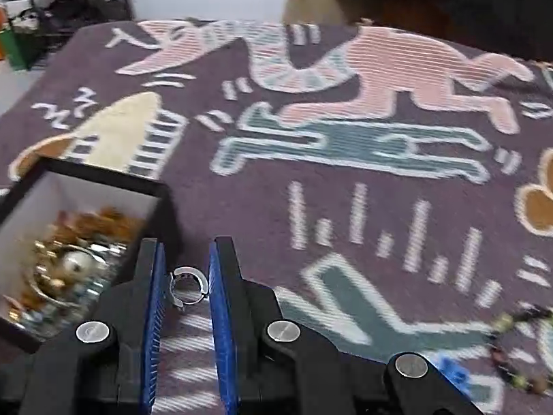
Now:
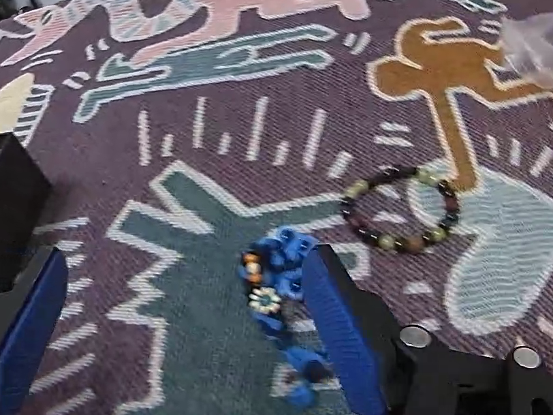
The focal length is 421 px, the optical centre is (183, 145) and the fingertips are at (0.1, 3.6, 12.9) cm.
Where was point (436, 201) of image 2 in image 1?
out of view
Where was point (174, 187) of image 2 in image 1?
[330, 284]
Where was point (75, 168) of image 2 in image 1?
[214, 228]
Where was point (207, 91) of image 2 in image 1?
[366, 178]
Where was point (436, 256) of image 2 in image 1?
[552, 399]
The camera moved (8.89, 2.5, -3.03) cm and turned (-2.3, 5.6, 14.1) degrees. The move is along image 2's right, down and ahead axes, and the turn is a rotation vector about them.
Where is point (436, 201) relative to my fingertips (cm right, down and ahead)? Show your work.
Match in image 1: out of view, so can't triangulate
Depth ≈ 21.1 cm
Right of the camera ≈ 14.7 cm
Down from the camera ≈ 3.3 cm
From the fingertips = (right, down, depth) - fingertips = (14.7, 3.3, 21.1) - (0.1, 3.6, 12.9) = (14.6, -0.3, 8.2) cm
If I closed now, would that point be between the fingertips? no
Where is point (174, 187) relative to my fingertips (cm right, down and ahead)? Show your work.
Match in image 1: (330, 284)
Lens distortion: too large to triangulate
Depth ≈ 27.6 cm
Right of the camera = (x - centre x) * depth / focal length = (174 - 183) * 27.6 / 421 = -0.6 cm
Down from the camera = (y - centre y) * depth / focal length = (187 - 145) * 27.6 / 421 = 2.8 cm
From the fingertips = (right, down, depth) - fingertips = (-0.6, 2.8, 27.6) - (0.1, 3.6, 12.9) = (-0.7, -0.8, 14.7) cm
If I closed now, would that point be between the fingertips? no
